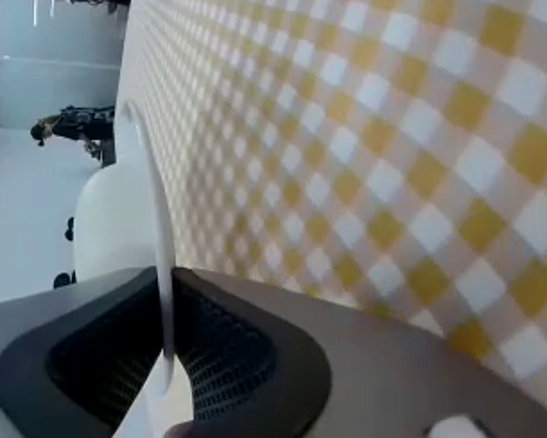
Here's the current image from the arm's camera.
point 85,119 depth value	233 cm
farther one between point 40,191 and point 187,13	point 40,191
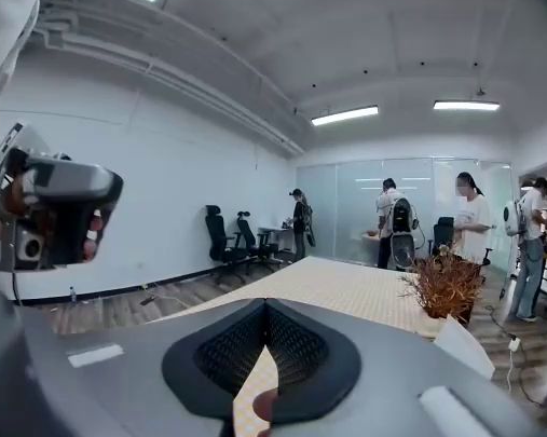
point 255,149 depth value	342 cm
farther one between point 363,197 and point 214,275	point 363,197
